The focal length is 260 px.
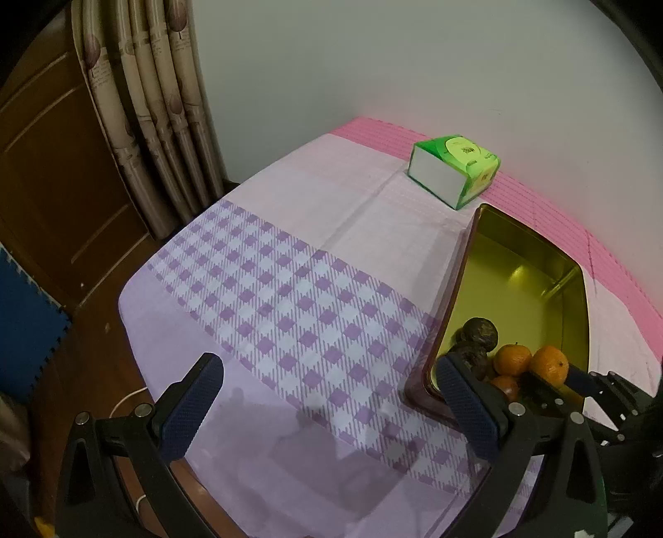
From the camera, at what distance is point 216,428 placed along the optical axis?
0.552 feet

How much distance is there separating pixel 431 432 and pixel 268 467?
133 mm

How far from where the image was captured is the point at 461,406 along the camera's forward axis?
0.258 feet

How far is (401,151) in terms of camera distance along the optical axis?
406mm

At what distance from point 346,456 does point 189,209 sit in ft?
3.67

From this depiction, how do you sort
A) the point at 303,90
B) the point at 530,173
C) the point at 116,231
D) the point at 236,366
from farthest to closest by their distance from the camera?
the point at 116,231 > the point at 303,90 > the point at 530,173 > the point at 236,366

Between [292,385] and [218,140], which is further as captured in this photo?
[218,140]

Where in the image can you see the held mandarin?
(549, 364)

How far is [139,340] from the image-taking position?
20.3 centimetres

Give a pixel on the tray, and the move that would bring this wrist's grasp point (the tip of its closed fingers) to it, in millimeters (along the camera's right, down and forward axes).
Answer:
(526, 273), offset (256, -46, 129)

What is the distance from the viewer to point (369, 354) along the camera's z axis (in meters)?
0.21

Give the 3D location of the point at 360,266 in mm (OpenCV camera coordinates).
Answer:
(31, -16, 258)

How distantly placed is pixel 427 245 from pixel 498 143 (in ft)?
1.08

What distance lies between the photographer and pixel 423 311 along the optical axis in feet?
0.76

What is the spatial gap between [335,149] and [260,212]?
19.8 centimetres

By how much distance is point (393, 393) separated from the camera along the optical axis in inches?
7.50

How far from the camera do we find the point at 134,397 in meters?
0.65

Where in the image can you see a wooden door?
(46, 174)

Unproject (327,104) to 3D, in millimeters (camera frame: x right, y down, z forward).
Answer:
(-8, -447, 531)
